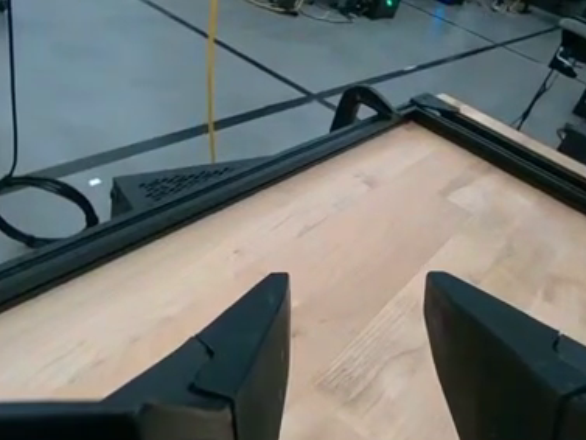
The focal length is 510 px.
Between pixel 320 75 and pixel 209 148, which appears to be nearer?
pixel 209 148

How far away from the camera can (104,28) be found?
9.239 feet

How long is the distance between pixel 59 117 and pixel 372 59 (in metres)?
2.365

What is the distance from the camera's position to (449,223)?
20.29 inches

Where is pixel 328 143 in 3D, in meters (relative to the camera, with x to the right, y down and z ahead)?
(0.040, -0.085, 0.557)

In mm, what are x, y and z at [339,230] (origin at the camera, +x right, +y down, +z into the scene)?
(42, 10, 456)

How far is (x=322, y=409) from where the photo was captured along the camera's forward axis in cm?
30.7

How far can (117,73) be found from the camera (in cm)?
243.5

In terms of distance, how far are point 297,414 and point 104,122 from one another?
199.9 centimetres

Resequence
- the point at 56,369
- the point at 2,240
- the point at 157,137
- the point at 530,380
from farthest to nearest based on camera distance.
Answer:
the point at 157,137, the point at 2,240, the point at 56,369, the point at 530,380

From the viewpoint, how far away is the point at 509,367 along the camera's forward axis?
0.069 meters

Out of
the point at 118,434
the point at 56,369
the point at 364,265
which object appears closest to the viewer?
the point at 118,434

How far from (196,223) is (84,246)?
0.314ft

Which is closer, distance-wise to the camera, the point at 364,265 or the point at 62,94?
the point at 364,265

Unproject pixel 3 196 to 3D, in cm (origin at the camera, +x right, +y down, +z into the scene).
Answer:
(-86.6, -7.1, 152.6)

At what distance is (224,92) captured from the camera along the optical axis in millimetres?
2576

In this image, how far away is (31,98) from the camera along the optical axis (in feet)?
6.776

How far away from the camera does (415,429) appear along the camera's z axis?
312 millimetres

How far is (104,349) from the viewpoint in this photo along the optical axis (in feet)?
0.991

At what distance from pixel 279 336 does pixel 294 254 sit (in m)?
0.328

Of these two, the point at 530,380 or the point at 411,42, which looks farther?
the point at 411,42

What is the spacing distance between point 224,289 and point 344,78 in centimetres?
300.0

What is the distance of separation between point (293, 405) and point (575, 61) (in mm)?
1070
